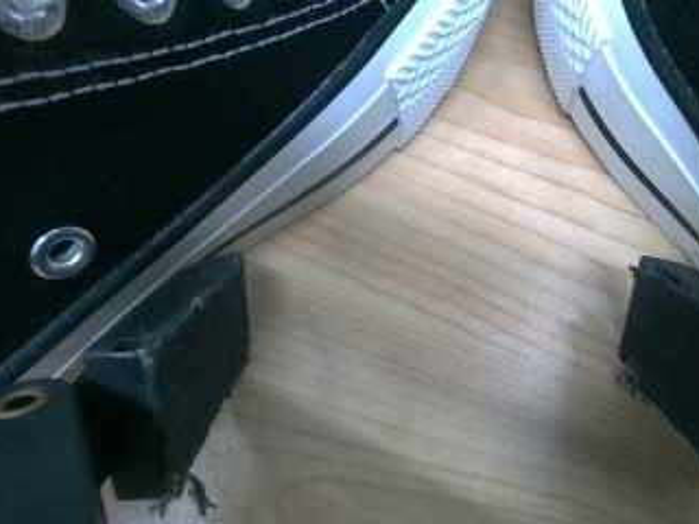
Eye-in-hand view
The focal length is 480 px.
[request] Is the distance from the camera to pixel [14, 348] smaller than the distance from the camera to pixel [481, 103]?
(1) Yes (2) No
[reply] (1)
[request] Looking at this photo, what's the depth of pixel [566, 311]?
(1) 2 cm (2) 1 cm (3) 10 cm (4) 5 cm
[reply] (3)
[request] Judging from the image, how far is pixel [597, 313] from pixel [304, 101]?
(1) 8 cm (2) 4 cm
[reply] (1)
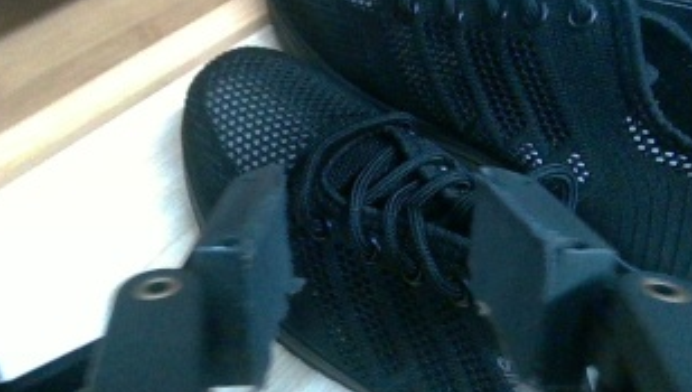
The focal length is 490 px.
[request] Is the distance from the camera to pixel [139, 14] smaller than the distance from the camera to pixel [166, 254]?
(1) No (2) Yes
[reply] (1)
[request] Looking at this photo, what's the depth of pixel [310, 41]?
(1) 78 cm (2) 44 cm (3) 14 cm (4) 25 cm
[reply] (4)
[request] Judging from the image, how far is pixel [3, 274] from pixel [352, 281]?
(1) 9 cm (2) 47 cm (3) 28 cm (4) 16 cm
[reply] (4)
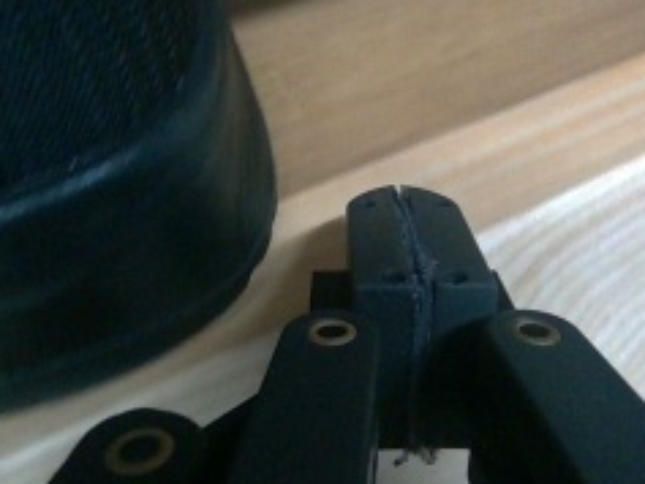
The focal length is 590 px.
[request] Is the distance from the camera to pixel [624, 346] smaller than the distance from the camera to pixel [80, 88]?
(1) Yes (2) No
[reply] (2)
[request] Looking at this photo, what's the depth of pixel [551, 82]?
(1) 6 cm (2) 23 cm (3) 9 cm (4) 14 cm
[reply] (4)
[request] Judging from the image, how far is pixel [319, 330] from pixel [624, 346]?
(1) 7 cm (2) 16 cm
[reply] (1)
